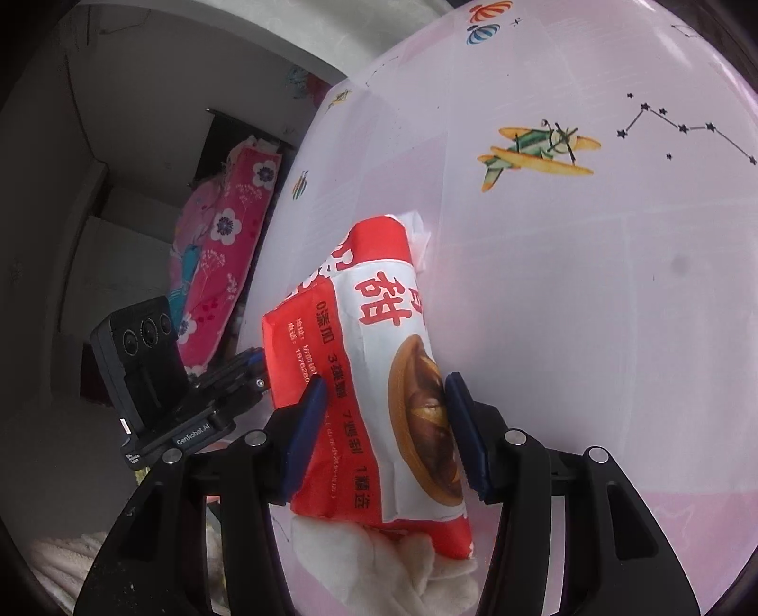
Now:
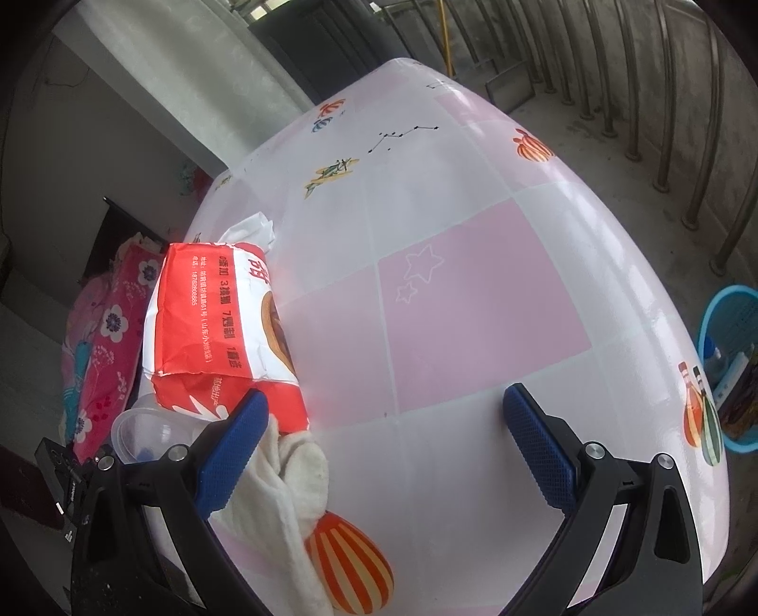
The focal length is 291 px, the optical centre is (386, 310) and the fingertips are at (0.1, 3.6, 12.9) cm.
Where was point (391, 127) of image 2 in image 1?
[653, 96]
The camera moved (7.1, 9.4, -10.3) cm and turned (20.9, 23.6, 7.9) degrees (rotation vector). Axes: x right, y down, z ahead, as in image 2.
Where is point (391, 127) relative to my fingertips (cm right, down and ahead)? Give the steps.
Same point in image 1: (653, 96)
Lens distortion: too large to triangulate
Depth: about 26.2 cm
Right of the camera: about 0.4 cm
Down from the camera: about -19.2 cm
Offset = (right, down, depth) - fingertips = (0.4, -19.2, 26.2) - (0.1, 3.6, 12.9) = (0.3, -22.8, 13.3) cm
Between the fingers? no
